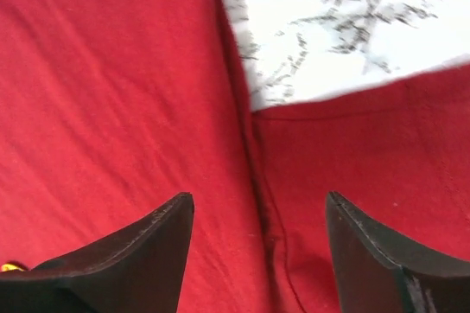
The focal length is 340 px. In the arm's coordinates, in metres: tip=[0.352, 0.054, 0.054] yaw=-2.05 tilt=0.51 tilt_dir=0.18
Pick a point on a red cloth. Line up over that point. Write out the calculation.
Red cloth: at (120, 95)
Spot straight below the gripper: (284, 159)
Offset right in the picture ≈ -0.095 m
Offset up in the picture ≈ 0.029 m
Picture right, in the arm's axes = (cos(yaw), sin(yaw)) = (cos(-2.05), sin(-2.05)) = (-0.461, -0.887)
Picture up, in the arm's axes = (-sin(yaw), cos(yaw)) = (0.887, -0.461)
Move = offset right × picture right + offset up × picture up = -0.095 × (-0.461, -0.887) + 0.029 × (0.887, -0.461) = (0.070, 0.071) m
Goal = tip + move = (0.352, 0.054) + (0.070, 0.071) = (0.422, 0.125) m
Length of the move = √(0.070² + 0.071²) = 0.100 m
Lined up to begin with (within 0.02 m)? 0.100 ≥ 0.02, so no
